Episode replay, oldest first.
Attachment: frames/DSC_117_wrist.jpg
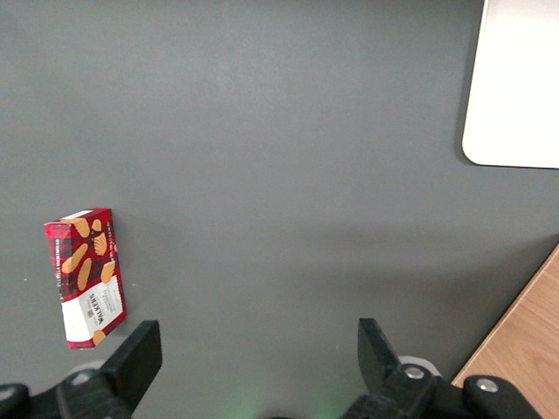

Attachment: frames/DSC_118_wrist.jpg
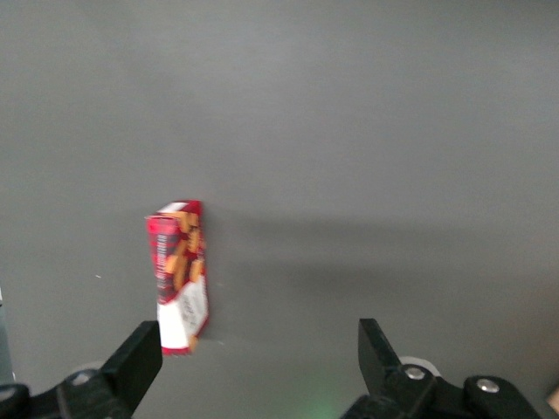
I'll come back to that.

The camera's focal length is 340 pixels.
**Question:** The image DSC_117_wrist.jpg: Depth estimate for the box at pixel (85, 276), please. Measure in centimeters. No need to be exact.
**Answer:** 54 centimetres

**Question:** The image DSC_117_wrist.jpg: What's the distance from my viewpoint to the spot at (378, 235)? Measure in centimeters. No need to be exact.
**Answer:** 57 centimetres

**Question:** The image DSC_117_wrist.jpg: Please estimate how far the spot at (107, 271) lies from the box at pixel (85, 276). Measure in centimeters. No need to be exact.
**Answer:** 5 centimetres

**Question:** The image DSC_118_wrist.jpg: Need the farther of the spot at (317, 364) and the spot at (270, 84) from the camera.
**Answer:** the spot at (317, 364)

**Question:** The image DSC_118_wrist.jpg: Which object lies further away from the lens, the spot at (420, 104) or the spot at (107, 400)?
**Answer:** the spot at (420, 104)

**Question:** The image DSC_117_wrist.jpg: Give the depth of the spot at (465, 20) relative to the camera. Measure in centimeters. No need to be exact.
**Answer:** 48 centimetres

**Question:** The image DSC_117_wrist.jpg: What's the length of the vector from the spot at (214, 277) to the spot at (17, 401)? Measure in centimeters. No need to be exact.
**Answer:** 52 centimetres

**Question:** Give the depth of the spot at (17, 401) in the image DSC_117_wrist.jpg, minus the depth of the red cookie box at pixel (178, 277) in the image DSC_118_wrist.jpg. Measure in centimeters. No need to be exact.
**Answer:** -39 centimetres

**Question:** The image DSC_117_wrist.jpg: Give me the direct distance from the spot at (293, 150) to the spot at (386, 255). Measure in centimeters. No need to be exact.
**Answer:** 24 centimetres

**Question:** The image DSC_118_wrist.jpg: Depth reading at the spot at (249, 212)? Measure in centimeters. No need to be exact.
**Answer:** 54 centimetres

